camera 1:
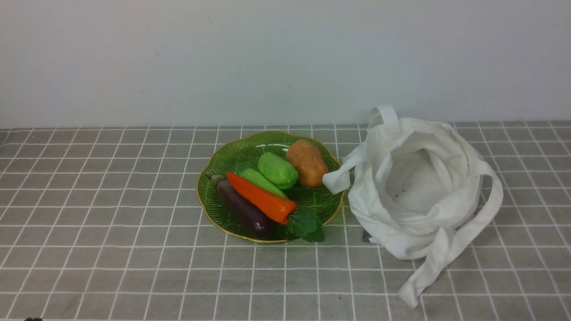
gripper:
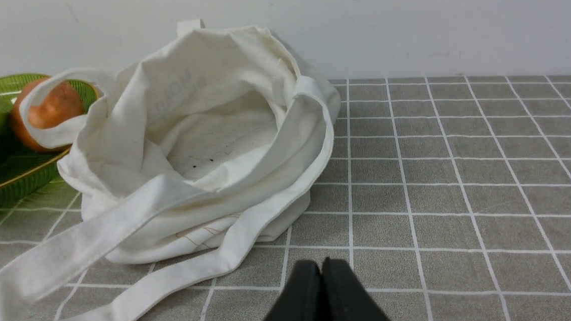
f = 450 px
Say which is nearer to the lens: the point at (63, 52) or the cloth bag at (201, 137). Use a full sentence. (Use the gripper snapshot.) For the point at (63, 52) versus the cloth bag at (201, 137), closer to the camera is the cloth bag at (201, 137).
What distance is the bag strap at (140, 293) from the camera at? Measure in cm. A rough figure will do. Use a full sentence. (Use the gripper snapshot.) The camera is separated from the bag strap at (140, 293) by 30 cm.
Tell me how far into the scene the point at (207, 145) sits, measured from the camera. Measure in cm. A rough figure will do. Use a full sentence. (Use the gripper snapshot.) From where the picture was taken, the point at (207, 145) is about 47 cm away.
